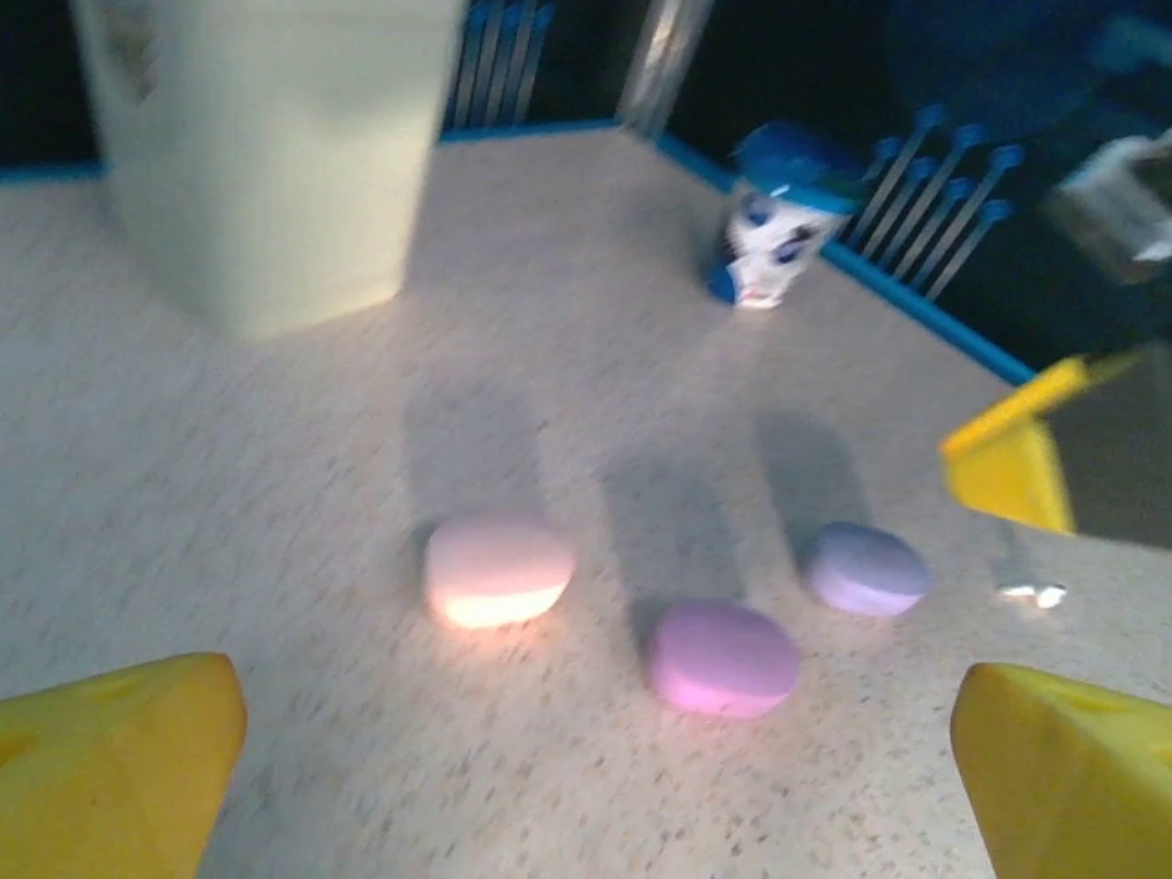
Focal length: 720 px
Q: Is the claim 'the lid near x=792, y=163 is not on the right side of the photo' correct?
A. yes
B. no
A: B. no
Q: Which side of the lid do I nudge, right or left, so it ends up closer to the middle of the image?
A. right
B. left
A: A. right
